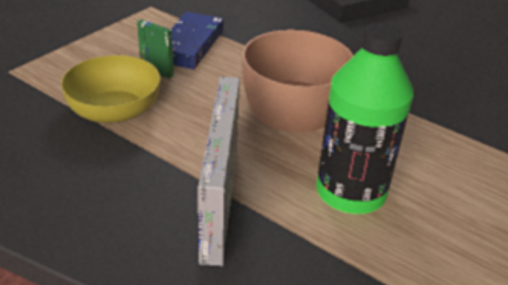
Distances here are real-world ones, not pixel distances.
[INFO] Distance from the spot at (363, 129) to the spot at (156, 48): 11.6 inches
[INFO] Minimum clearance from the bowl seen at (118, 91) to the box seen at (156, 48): 1.2 inches
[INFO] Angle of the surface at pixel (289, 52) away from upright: 7°
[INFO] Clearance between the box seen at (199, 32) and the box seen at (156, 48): 0.5 inches
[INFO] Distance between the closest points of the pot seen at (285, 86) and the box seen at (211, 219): 1.6 inches
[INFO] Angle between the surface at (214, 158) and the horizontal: 0°
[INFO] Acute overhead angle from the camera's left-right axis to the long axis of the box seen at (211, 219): 87°
